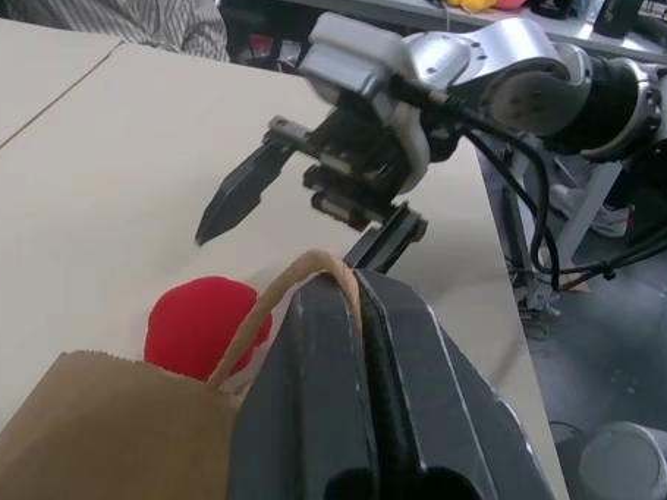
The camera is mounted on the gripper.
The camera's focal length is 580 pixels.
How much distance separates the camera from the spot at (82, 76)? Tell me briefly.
Looks like 597 mm.
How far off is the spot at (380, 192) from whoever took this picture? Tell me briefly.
Roughly 310 mm from the viewpoint.
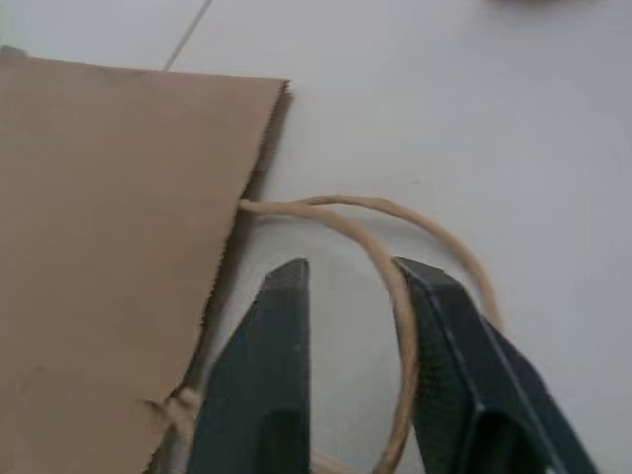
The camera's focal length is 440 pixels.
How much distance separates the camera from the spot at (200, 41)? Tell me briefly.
Looks like 221 mm.
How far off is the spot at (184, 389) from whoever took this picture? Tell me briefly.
Roughly 121 mm from the viewpoint.
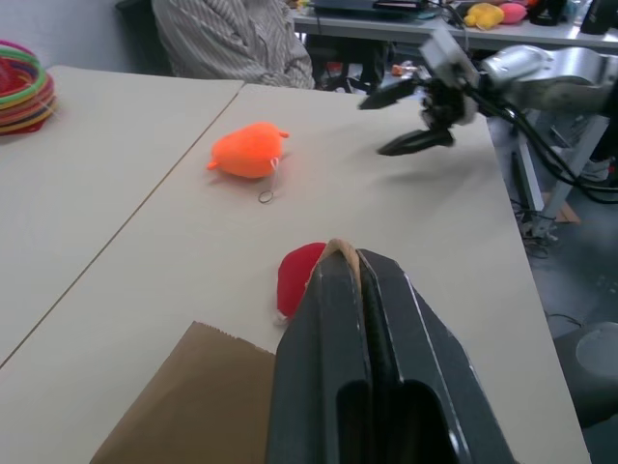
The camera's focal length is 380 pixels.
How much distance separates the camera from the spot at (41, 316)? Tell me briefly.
Looks like 319 mm.
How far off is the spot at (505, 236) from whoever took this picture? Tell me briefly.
Roughly 393 mm from the viewpoint.
